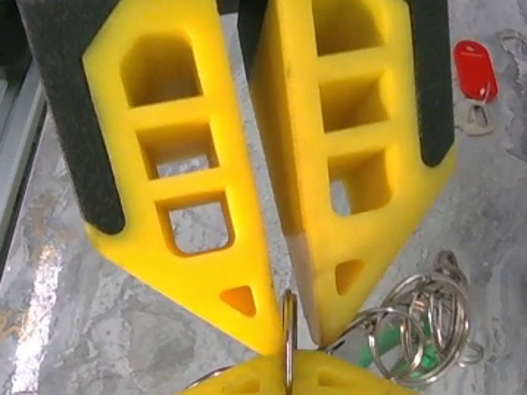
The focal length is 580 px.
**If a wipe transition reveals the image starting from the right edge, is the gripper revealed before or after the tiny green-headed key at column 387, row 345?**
after

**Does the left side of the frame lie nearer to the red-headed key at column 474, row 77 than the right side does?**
no

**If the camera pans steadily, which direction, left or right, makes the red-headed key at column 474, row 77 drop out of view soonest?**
left

